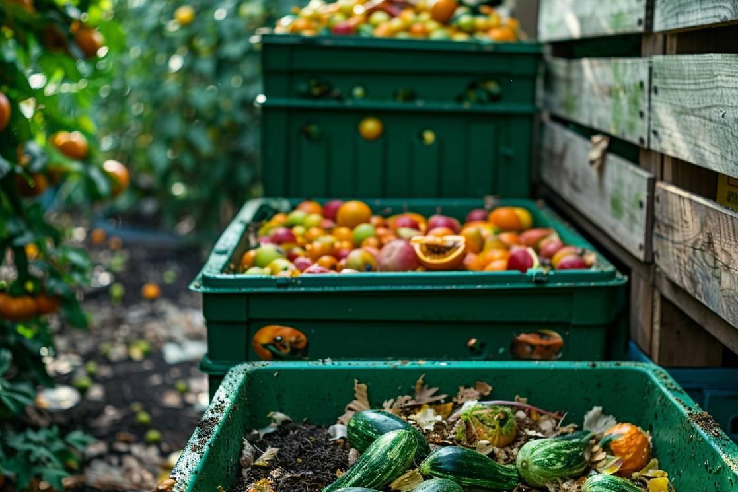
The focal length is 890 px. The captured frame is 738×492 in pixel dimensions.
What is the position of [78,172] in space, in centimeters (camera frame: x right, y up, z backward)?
(-118, 30, -364)

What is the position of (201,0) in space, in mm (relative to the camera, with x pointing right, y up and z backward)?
(-1228, 1802, -6541)

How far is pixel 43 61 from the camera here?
3.47m

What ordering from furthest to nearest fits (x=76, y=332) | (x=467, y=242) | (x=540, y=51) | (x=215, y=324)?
(x=76, y=332), (x=540, y=51), (x=467, y=242), (x=215, y=324)

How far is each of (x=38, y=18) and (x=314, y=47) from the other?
104cm

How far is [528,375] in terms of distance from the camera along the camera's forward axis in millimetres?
2144

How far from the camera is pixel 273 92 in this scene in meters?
3.64

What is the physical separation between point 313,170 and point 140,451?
140cm

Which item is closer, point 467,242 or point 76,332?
point 467,242

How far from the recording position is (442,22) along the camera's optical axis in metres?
3.90

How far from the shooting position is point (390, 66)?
360 centimetres

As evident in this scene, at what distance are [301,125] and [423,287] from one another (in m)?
1.48

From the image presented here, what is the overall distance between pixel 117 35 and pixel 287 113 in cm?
80

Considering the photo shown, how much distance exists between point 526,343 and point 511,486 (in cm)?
73

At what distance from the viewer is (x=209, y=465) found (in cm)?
169

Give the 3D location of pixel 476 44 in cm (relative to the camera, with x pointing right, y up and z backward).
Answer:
(43, 81, -353)

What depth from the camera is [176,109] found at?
6471mm

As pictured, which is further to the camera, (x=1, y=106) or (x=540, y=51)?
(x=540, y=51)

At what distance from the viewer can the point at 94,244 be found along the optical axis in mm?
7236

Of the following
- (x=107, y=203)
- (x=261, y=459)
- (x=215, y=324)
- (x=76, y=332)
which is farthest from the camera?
(x=107, y=203)

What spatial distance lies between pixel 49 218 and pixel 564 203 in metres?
4.60

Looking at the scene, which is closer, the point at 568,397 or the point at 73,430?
the point at 568,397

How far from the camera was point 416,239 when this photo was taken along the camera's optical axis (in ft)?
8.98
